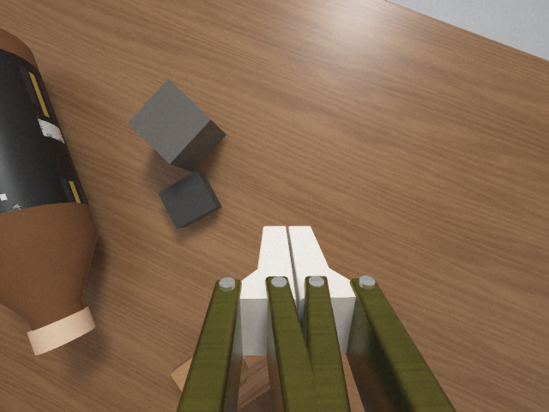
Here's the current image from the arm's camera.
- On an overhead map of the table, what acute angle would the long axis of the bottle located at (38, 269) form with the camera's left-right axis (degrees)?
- 68 deg.
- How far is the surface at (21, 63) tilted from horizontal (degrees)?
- 89 deg.
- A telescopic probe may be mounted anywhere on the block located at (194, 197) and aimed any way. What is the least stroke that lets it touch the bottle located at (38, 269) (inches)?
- 1.7 in.
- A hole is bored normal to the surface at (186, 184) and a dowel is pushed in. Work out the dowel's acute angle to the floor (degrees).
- 90 deg.
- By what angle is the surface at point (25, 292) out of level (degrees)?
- 35 deg.
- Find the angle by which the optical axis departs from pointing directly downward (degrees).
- 5 deg.
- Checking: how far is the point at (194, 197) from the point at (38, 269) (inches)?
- 3.5 in.
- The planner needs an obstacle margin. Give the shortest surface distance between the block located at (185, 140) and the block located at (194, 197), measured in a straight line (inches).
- 0.2 in.
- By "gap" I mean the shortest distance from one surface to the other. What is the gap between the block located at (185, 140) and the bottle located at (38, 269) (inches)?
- 1.9 in.
